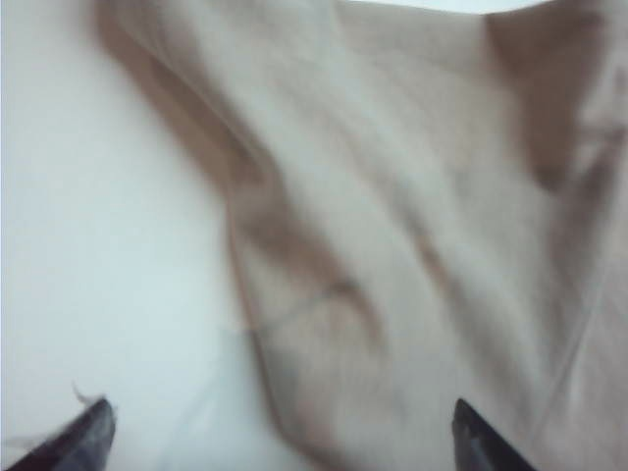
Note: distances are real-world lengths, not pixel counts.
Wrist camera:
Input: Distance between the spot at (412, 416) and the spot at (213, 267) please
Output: That's roughly 9.4 centimeters.
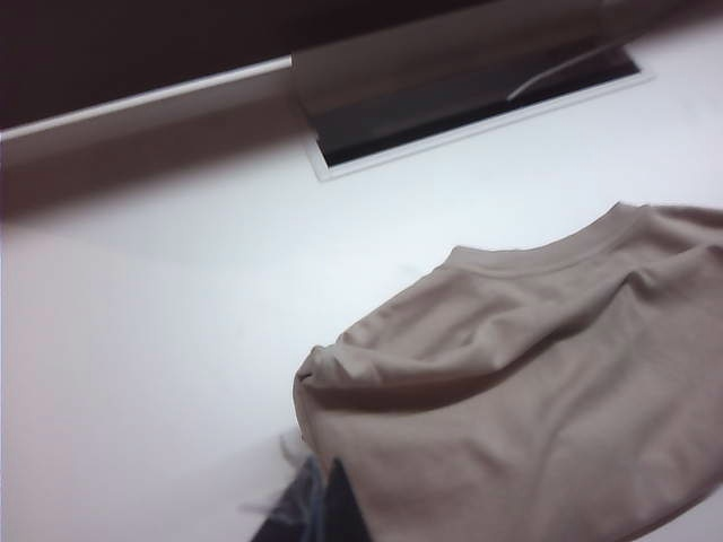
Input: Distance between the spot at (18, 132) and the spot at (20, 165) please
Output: That's roughly 4.2 centimeters.
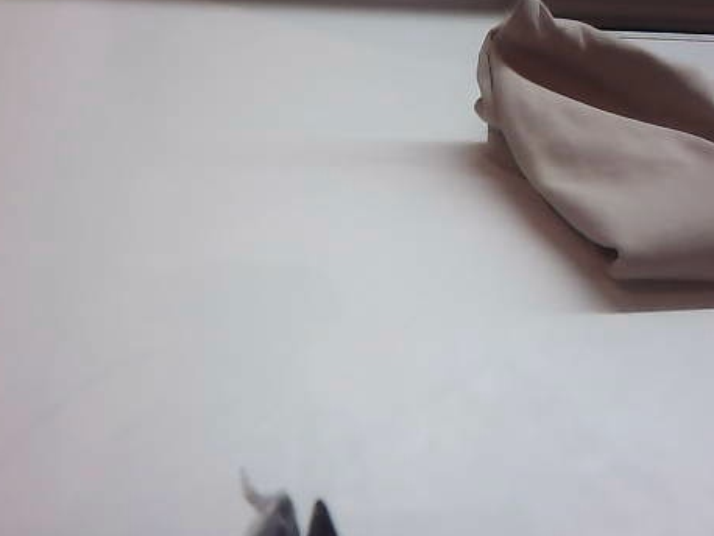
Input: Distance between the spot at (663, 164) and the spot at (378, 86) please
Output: That's roughly 21.9 centimeters.
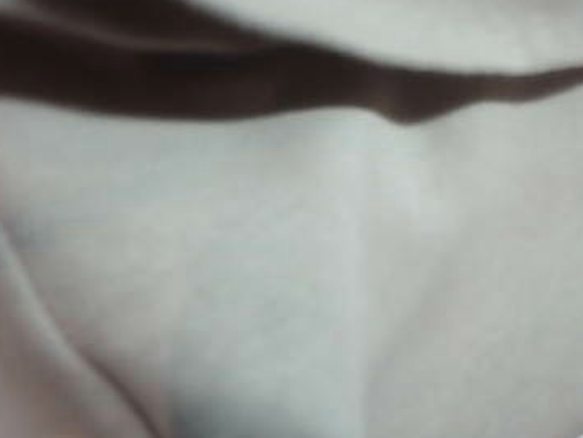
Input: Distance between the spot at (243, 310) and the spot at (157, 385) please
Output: That's roughly 1.4 centimeters.
